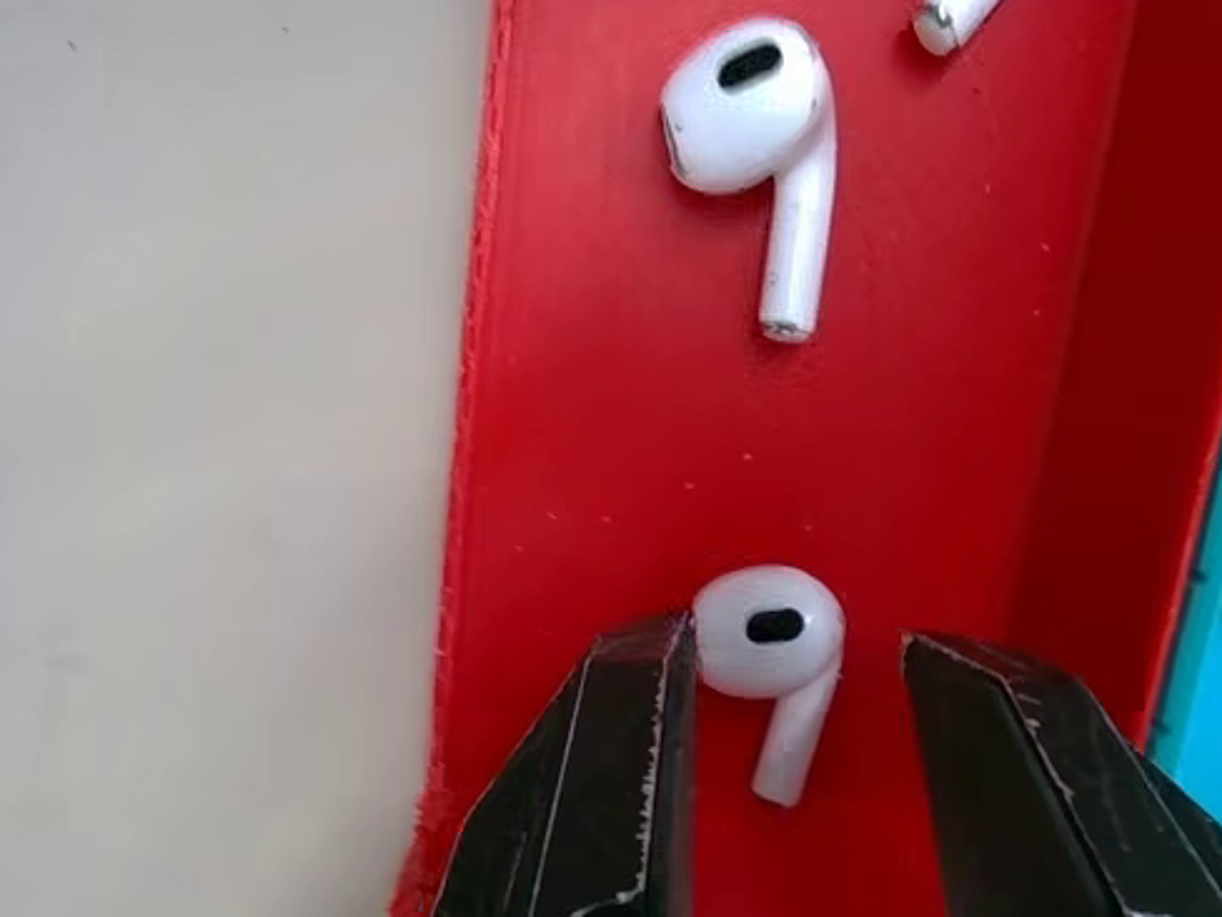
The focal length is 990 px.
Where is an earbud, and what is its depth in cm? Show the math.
Pixel: (747, 103)
Opposite edges: (682, 180), (835, 180)
Span in pixels = 835 - 682 = 153 px
True span ≈ 1.6 cm
Distance = focal length · true span / span in pixels = 990 · 1.6 / 153 = 10.4 cm
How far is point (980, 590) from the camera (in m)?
0.12
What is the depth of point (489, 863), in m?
0.06
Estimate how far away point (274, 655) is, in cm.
11.1
